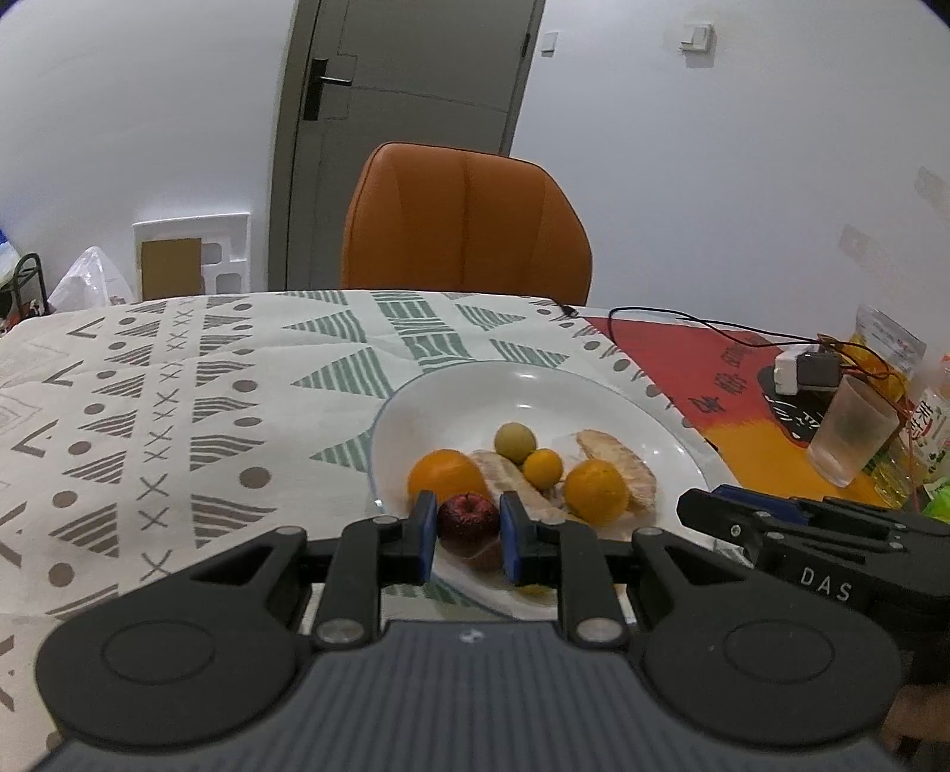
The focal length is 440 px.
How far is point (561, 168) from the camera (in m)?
1.304
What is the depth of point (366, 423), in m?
0.288
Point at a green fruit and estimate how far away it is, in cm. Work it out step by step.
Pixel: (516, 440)
Edges: (497, 431), (532, 452)
Apparent size = √((532 - 497)² + (452 - 431)²) = 41 px
Physical size ≈ 2.5 cm
Distance = focal length · physical size / apparent size = 440 · 2.5 / 41 = 26.8 cm
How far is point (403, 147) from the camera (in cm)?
64.6
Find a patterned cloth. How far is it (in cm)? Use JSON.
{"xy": [163, 432], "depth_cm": 23.4}
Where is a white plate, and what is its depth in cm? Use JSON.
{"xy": [456, 405], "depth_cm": 28.8}
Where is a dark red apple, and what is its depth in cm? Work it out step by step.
Pixel: (466, 524)
Edges: (449, 499), (484, 547)
Apparent size = √((484 - 449)² + (547 - 499)²) = 59 px
Physical size ≈ 1.8 cm
Distance = focal length · physical size / apparent size = 440 · 1.8 / 59 = 13.4 cm
